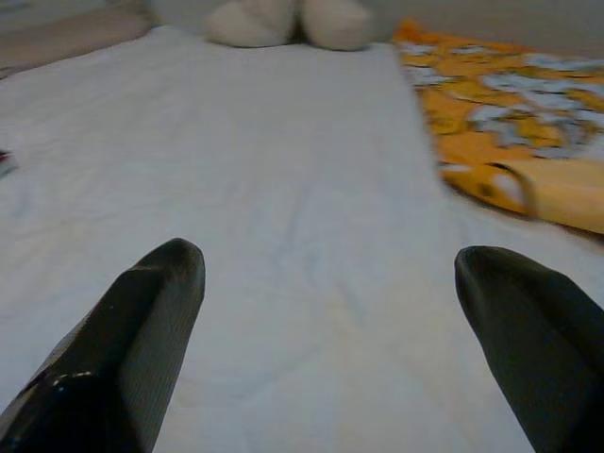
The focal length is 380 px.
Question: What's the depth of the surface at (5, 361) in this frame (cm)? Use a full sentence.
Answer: From the lens, the surface at (5, 361) is about 25.2 cm away.

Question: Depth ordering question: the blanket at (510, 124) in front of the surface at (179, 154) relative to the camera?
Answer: no

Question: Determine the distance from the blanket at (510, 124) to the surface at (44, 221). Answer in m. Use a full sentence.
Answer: A string stretched from the blanket at (510, 124) to the surface at (44, 221) would measure 0.623 m.

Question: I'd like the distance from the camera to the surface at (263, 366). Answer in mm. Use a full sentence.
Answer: In camera coordinates, the surface at (263, 366) has a depth of 249 mm.

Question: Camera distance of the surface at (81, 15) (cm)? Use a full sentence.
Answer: Seen from the camera, the surface at (81, 15) lies at a depth of 94.9 cm.

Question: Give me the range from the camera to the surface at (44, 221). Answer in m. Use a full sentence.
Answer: From where the picture was taken, the surface at (44, 221) is about 0.368 m away.

